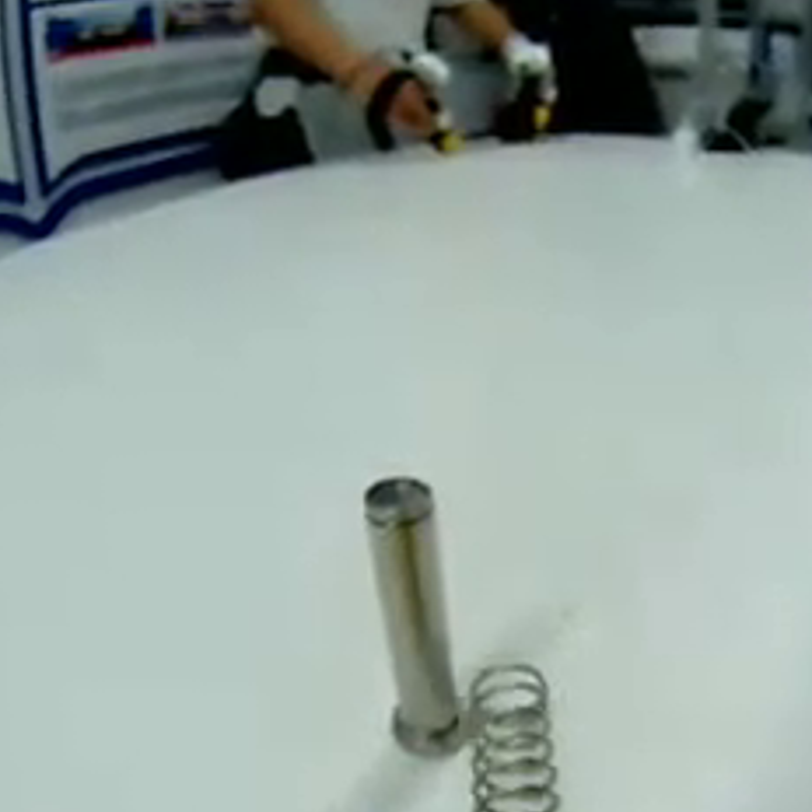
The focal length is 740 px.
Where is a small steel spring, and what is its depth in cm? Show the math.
Position in the image: (512, 750)
Edges: (474, 797), (558, 792)
Size in pixels = √((558 − 474)² + (797 − 792)²) = 84 px
Actual size ≈ 1.6 cm
Distance from the camera = focal length × actual size / size in pixels = 740 × 1.6 / 84 = 14.1 cm
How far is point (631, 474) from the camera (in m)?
0.240
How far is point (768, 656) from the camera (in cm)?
16.6
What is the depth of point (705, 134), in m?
1.220
